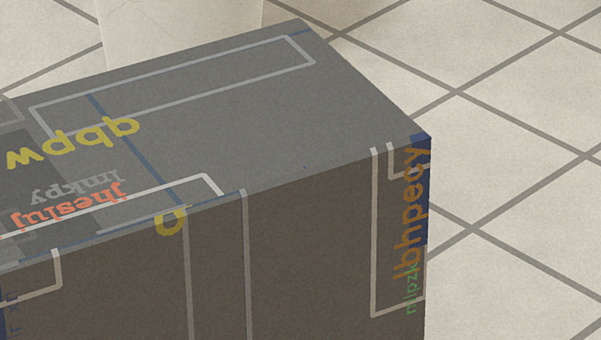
the surface at (44, 331) depth estimate = 24.4 cm
closer: the surface at (103, 76) or the surface at (103, 42) = The surface at (103, 76)
the surface at (427, 300) range from camera = 50.3 cm
